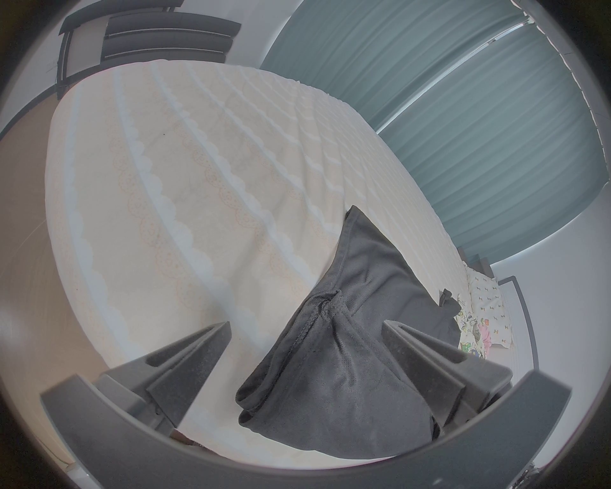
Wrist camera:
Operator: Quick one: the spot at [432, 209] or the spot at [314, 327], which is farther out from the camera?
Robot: spot at [432, 209]
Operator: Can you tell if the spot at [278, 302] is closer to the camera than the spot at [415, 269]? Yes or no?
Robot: Yes.
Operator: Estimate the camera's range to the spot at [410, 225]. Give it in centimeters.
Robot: 45
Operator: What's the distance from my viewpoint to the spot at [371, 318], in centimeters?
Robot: 19
